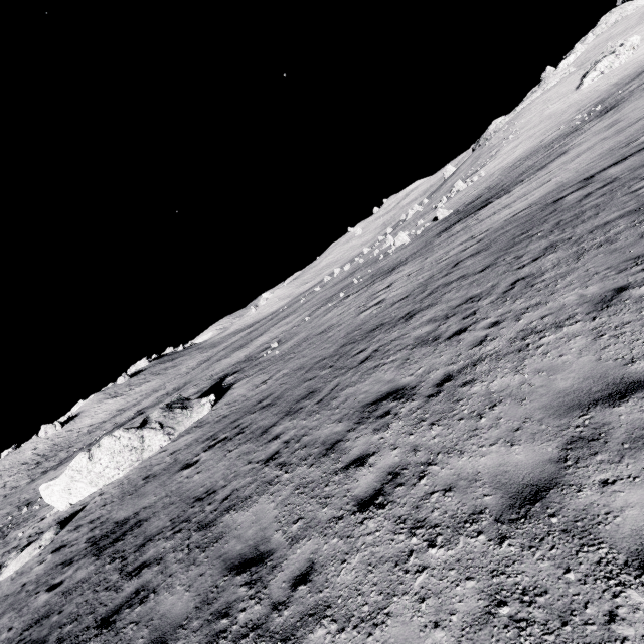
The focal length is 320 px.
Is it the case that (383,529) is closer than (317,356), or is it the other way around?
(383,529)

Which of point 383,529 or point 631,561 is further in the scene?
point 383,529

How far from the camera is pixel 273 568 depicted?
4.84 metres

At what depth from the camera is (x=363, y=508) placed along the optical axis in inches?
189

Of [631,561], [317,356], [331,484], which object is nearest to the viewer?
[631,561]

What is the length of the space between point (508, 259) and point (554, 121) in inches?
2171

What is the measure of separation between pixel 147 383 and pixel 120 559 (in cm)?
7633

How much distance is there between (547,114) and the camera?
181 ft

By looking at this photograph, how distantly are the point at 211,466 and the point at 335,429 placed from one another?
17.9 feet

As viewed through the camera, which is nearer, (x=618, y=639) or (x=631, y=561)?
(x=618, y=639)

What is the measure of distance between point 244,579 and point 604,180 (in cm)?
1634

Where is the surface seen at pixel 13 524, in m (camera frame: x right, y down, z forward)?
(-21.40, 14.07, 22.34)

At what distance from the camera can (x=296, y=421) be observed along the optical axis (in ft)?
31.1

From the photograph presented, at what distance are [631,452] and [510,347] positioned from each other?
2.99 meters

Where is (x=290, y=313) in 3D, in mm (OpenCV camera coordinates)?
(-4780, -1290, 48562)

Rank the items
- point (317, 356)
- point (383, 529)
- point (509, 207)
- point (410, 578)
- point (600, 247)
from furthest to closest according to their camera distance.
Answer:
point (509, 207)
point (317, 356)
point (600, 247)
point (383, 529)
point (410, 578)

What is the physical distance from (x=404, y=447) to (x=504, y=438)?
164cm

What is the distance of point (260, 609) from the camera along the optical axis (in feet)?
14.1

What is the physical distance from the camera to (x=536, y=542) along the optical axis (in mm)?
3057

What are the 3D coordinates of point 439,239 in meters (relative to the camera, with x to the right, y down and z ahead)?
(8.91, -6.24, 24.48)

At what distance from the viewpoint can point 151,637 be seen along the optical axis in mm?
5027

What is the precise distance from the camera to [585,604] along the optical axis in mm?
2496

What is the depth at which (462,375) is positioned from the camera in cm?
626
